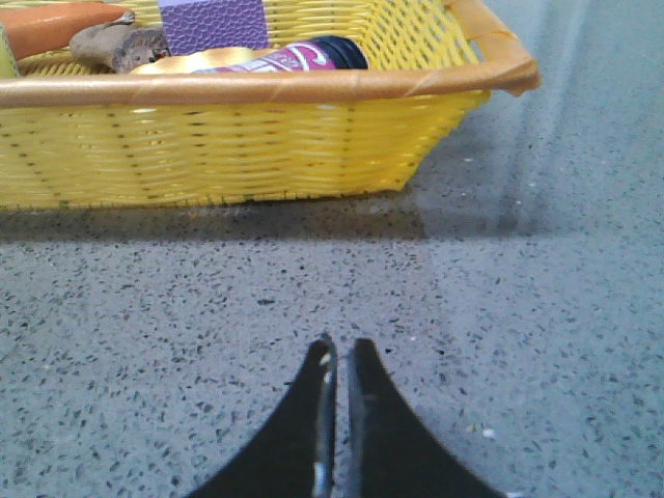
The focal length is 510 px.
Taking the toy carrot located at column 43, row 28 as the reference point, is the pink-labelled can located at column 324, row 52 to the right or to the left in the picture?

Right.

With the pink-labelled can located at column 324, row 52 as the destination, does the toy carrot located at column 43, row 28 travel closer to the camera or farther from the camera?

Closer.

